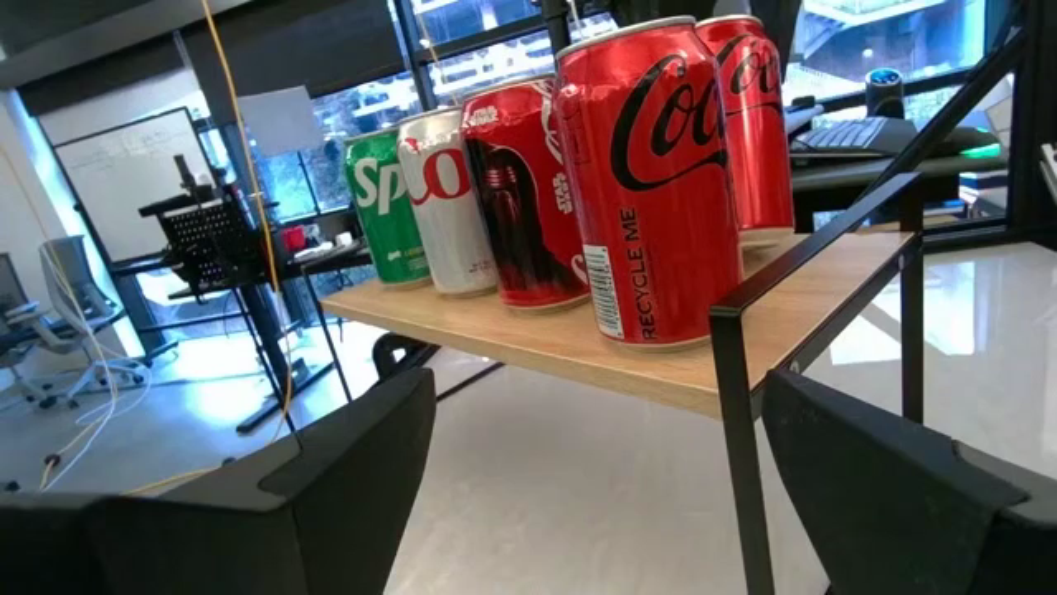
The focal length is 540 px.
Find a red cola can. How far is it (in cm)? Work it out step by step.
Location: (648, 174)
Edges: (572, 195), (731, 173)
Size in the image = √((731 - 572)² + (195 - 173)²) = 161 px
Actual size ≈ 6.0 cm
Distance = focal length × actual size / size in the image = 540 × 6.0 / 161 = 20.1 cm
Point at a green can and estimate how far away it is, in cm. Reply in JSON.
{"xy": [380, 209], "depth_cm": 40.3}
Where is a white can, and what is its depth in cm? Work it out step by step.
Location: (450, 197)
Edges: (425, 113), (466, 295)
Size in the image = √((466 - 425)² + (295 - 113)²) = 187 px
Actual size ≈ 11.9 cm
Distance = focal length × actual size / size in the image = 540 × 11.9 / 187 = 34.4 cm
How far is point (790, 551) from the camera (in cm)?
29.4
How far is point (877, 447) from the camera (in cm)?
7.1
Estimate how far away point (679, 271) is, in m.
0.199
